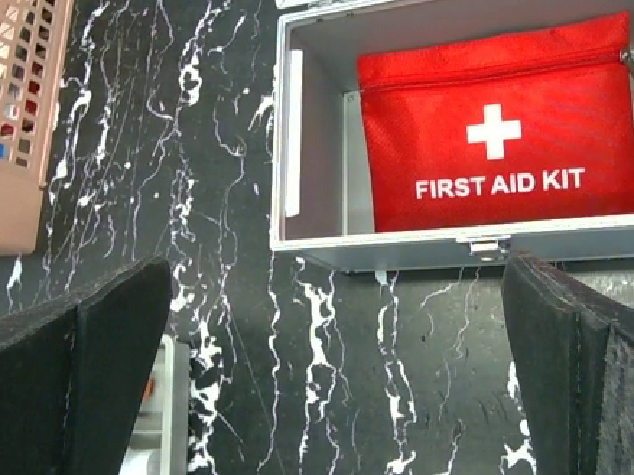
Let me know the depth of the point at 152,324.
Roughly 14.1 centimetres from the viewpoint.
So how far away from us is the point at 496,269 in this picture?
It's 40.4 centimetres away.
how far away is the point at 23,134 from the camera in this shot
It's about 57.1 centimetres away.
How far are the point at 604,166 and the point at 81,215 from each other?
46.2 centimetres
Distance of the point at 604,166 from the lens?
Around 35.4 centimetres.
Please report the distance between the lens and the point at 45,338.
Close to 9.5 centimetres.
Depth to the point at 484,327, please.
About 40.1 centimetres.
